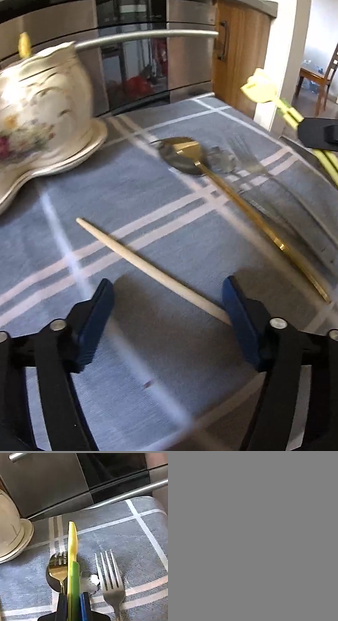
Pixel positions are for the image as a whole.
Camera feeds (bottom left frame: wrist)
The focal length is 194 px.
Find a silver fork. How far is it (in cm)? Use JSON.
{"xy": [110, 579], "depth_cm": 20.9}
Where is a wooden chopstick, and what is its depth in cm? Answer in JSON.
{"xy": [0, 620], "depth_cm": 22.1}
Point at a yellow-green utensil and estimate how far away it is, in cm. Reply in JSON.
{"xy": [73, 572], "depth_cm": 13.3}
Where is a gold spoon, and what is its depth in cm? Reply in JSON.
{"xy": [52, 582], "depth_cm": 22.1}
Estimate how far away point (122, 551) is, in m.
0.231
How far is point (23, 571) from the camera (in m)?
0.268
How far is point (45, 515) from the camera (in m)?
0.542
